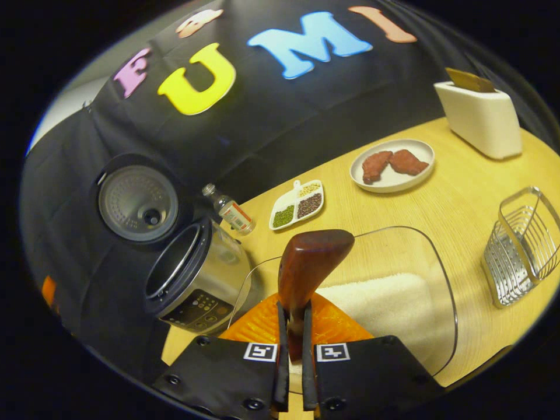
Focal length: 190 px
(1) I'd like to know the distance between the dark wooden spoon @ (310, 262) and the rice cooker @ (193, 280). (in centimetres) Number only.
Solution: 21.7
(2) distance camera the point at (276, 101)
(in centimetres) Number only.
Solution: 55.1
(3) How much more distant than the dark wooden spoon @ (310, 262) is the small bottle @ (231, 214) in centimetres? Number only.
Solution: 44.0
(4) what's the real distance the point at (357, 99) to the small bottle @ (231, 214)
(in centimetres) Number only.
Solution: 59.9
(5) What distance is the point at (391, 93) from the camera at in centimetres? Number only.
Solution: 45.2
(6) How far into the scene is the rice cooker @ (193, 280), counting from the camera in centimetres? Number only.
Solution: 22.7
